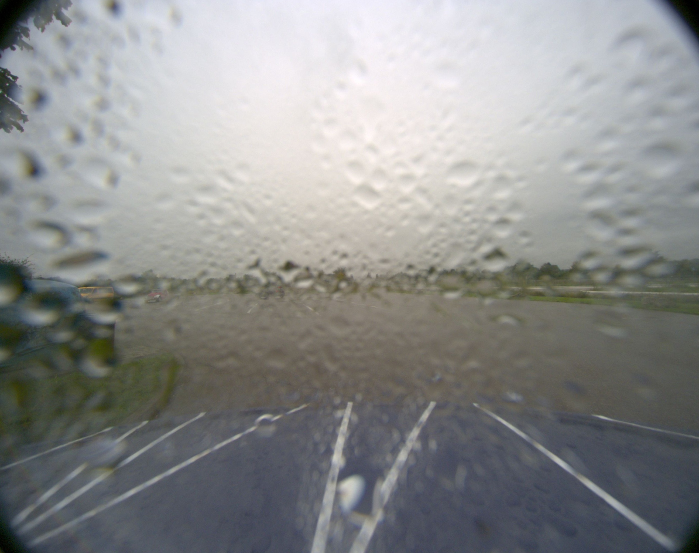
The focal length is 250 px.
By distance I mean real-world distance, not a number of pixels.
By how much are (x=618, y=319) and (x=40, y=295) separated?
15.3 meters

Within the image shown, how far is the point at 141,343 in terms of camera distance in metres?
7.25

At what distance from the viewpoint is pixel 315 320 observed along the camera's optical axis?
1068 centimetres

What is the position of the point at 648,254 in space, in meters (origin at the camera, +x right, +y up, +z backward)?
(49.41, 4.07, -40.69)

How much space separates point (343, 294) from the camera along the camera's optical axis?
32.4 metres

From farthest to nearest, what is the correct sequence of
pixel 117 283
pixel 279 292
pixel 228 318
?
1. pixel 117 283
2. pixel 279 292
3. pixel 228 318

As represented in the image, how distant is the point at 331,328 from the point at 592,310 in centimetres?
1071

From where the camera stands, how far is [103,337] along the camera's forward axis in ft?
15.0

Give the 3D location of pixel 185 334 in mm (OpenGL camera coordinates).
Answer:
(-5659, -1908, -8420)

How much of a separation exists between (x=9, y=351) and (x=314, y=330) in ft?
20.6

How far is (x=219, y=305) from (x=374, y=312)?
15.0 meters

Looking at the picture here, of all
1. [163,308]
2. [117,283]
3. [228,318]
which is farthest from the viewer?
[117,283]

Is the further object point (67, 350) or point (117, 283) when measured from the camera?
point (117, 283)

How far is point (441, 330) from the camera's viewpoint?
26.0 feet

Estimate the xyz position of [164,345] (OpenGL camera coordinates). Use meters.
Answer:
(-5.33, -1.90, -7.03)

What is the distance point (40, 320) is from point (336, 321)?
25.2 feet

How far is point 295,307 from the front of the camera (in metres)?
17.5

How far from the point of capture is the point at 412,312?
40.6 ft

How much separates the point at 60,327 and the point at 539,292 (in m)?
34.6

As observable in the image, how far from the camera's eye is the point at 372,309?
568 inches

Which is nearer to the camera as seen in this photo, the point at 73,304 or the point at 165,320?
the point at 73,304

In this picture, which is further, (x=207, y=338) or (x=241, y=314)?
(x=241, y=314)

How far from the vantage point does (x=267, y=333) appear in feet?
27.1
